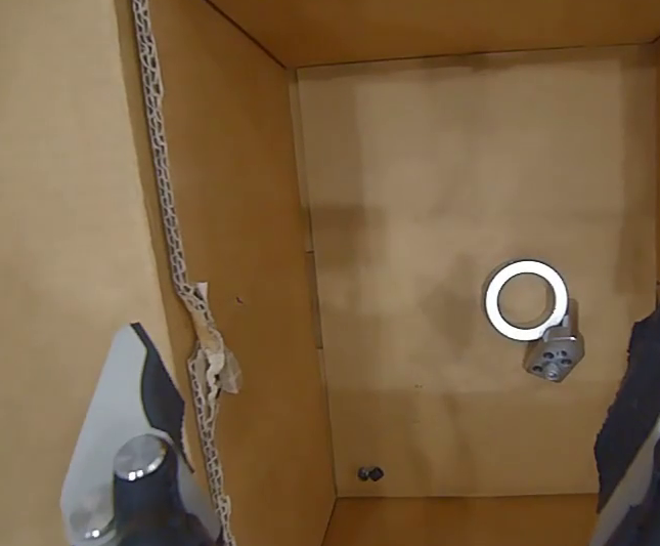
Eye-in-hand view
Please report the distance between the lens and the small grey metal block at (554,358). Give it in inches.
approx. 11.0 in

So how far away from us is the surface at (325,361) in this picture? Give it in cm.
approx. 33.2 cm

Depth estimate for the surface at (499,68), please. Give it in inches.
approx. 11.0 in

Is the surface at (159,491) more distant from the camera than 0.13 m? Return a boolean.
false

